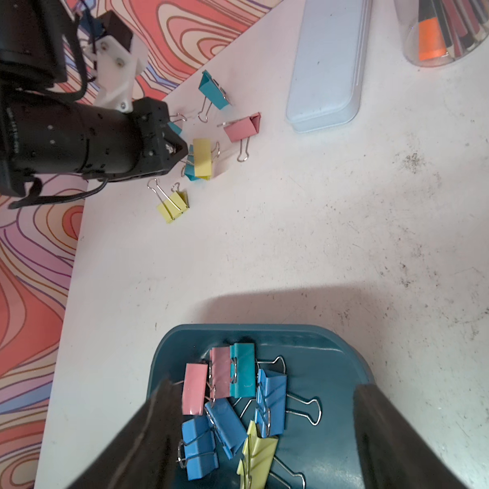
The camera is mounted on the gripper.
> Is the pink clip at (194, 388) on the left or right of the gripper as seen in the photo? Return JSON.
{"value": "left"}
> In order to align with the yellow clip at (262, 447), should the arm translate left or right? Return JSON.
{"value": "left"}
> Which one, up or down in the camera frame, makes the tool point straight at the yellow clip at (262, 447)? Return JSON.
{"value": "down"}
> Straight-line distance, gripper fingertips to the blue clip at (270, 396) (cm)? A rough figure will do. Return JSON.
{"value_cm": 20}
